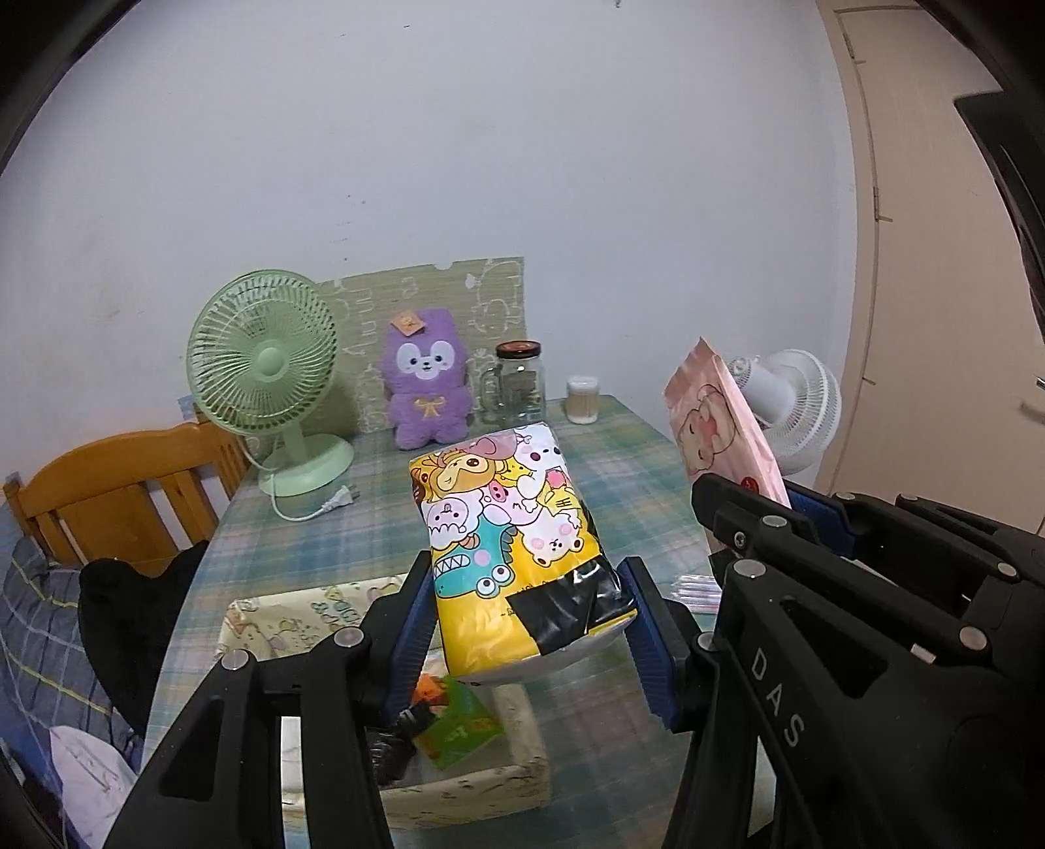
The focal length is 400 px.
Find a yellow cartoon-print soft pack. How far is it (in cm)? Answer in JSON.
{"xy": [498, 502], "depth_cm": 11.4}
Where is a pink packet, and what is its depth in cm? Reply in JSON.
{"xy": [716, 428], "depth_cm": 13.1}
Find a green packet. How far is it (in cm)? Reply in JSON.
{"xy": [466, 726], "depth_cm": 21.4}
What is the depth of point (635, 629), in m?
0.09
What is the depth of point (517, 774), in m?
0.14
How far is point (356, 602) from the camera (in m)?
0.25
